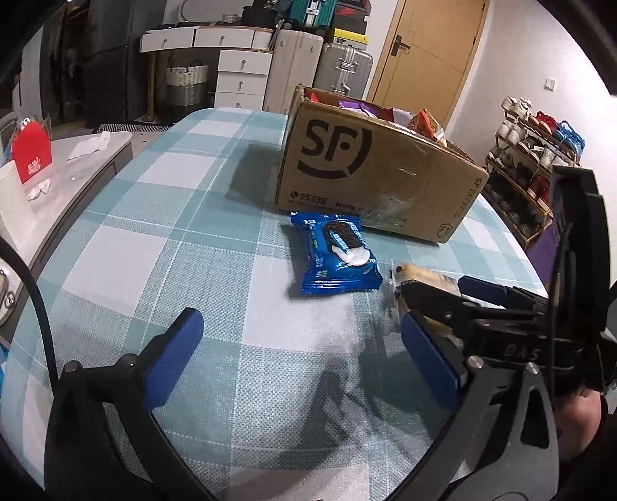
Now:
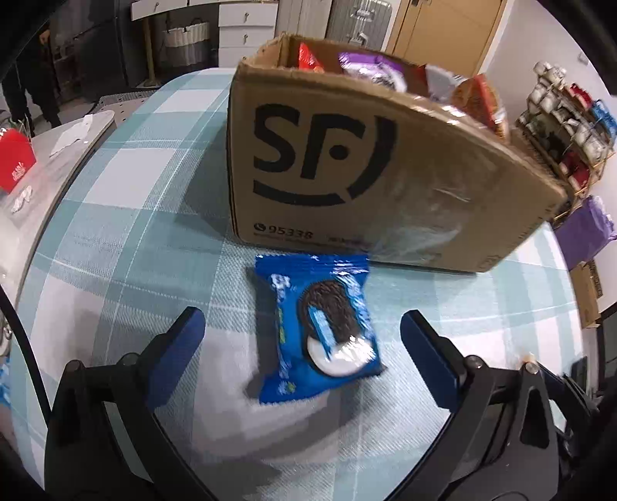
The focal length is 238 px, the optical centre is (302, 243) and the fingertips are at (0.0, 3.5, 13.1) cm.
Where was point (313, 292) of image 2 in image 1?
[331, 225]
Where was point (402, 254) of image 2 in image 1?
[381, 218]
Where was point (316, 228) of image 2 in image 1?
[328, 195]
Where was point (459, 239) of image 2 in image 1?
[416, 206]
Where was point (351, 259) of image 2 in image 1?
[350, 216]
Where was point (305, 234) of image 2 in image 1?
[321, 200]
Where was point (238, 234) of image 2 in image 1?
[277, 202]
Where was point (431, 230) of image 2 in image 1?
[397, 198]
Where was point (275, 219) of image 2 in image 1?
[305, 188]
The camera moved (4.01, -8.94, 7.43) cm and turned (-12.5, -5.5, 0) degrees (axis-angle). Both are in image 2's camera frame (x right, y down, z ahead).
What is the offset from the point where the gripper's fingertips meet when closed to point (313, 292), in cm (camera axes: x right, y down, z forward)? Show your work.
Match in image 1: (331, 225)
Lens distortion: small
Corrected for the turn = (331, 225) rotated by (12.5, 5.5, 0) degrees = (356, 170)
Disparity in y = 170 − 292 = -122 px
Pixels from centre = 170 − 243 = -73 px
Depth = (focal length × move down − pixels from centre × move ahead) ÷ disparity = (238 × (-8.94) − (-73) × 7.43) ÷ (-122) = (-2127.72 − (-542.39)) ÷ (-122) = -1585.33 ÷ (-122) = 13.0 cm
Right of the camera = (x − centre x) × depth ÷ focal length = (313 − 302) × 13.0 ÷ 238 = 0.6 cm
Down from the camera = (y − centre y) × depth ÷ focal length = (292 − 243) × 13.0 ÷ 238 = 2.7 cm
From the fingertips = (right, down, depth) − fingertips = (0.6, 2.7, 13.0) − (0.0, 3.5, 13.1) = (0.6, -0.8, -0.1) cm
If I closed now, would that point be between the fingertips? yes
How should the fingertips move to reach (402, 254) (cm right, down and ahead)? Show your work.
Match in image 1: (381, 218)
Lens distortion: small
Corrected for the turn = (381, 218) rotated by (12.5, 5.5, 0) degrees = (412, 161)
Disparity in y = 161 − 254 = -93 px
Pixels from centre = 161 − 243 = -82 px
Depth = (focal length × move down − pixels from centre × move ahead) ÷ disparity = (238 × (-8.94) − (-82) × 7.43) ÷ (-93) = (-2127.72 − (-609.26)) ÷ (-93) = -1518.46 ÷ (-93) = 16.3 cm
Right of the camera ≈ 7.3 cm
Down from the camera ≈ 0.8 cm
From the fingertips = (right, down, depth) − fingertips = (7.3, 0.8, 16.3) − (0.0, 3.5, 13.1) = (7.3, -2.7, 3.2) cm
If I closed now, would that point be between the fingertips? no
